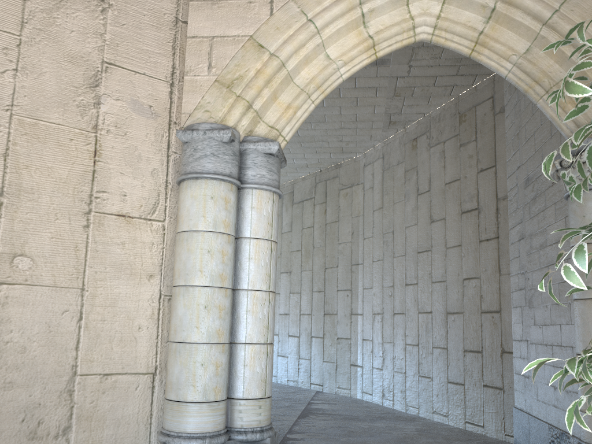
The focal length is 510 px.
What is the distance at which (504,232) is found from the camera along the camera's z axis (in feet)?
15.0

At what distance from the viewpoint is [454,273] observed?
17.0 ft

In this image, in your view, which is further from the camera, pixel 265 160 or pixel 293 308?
pixel 293 308

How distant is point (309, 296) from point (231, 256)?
5.71 m

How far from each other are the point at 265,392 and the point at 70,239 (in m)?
1.04

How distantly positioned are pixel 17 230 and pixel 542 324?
337 centimetres

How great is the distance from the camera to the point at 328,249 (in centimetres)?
763

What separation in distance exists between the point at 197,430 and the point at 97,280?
2.44 ft

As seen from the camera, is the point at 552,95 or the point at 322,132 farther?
the point at 322,132

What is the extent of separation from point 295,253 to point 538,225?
489 centimetres

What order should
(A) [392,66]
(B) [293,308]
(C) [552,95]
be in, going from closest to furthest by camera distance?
(C) [552,95], (A) [392,66], (B) [293,308]

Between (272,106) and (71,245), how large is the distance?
42.9 inches

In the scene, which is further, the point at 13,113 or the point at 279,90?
the point at 279,90

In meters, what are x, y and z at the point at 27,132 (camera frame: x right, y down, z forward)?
(-1.08, -0.46, 2.06)

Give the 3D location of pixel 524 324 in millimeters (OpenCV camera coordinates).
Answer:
(1817, 621, 4070)

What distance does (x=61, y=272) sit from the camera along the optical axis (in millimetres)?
2077

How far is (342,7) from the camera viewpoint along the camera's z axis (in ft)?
7.56

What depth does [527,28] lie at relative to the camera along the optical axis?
228 centimetres

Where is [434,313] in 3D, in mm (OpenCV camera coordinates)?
(1461, 709, 5402)

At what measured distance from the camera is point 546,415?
3.58 m

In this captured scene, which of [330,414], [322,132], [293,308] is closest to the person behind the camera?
[330,414]

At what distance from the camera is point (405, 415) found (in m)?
5.52

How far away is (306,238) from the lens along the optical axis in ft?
26.6
